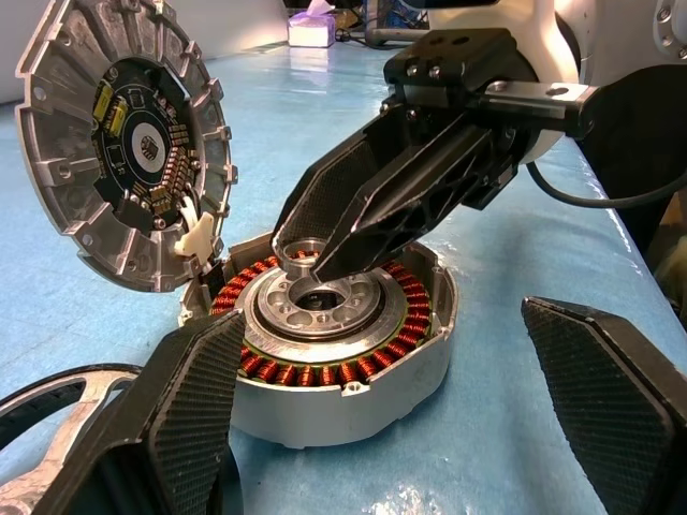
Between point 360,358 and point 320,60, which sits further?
point 320,60

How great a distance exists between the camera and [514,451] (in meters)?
0.139

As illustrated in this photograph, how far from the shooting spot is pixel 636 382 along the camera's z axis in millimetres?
66

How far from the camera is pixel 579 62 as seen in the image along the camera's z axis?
16.6 cm

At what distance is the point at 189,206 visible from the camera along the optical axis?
0.152 metres

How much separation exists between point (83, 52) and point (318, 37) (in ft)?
3.055

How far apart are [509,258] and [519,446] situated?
0.389 ft

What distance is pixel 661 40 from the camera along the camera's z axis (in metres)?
0.174

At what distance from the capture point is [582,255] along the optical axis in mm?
239

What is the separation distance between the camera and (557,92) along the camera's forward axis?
11.7 centimetres

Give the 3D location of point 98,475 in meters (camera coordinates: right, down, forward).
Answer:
(-0.032, 0.027, 0.054)

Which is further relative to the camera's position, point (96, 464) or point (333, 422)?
point (333, 422)

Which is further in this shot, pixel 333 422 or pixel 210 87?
pixel 210 87

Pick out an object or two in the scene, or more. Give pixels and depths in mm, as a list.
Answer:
- motor housing (408, 359): 118 mm

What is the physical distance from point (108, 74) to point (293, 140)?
28.7 cm

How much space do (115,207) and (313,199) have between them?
6.0 centimetres

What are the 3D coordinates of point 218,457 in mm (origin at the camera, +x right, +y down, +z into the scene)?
(-26, 38, 84)

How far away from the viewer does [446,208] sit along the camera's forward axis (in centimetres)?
13.0
